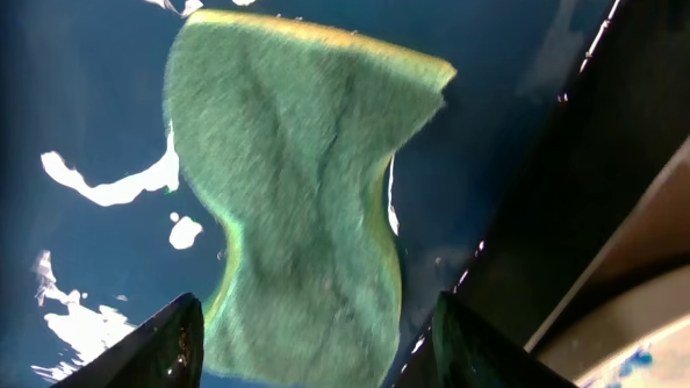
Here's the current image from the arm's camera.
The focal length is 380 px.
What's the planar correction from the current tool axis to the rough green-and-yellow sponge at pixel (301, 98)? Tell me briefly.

Move 0.4 cm left and 4.5 cm up.

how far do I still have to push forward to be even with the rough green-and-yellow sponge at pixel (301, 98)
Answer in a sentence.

The remaining forward travel before the fingers are even with the rough green-and-yellow sponge at pixel (301, 98) is 4.0 cm.

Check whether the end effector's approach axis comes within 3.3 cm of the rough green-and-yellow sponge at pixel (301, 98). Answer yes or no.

No.

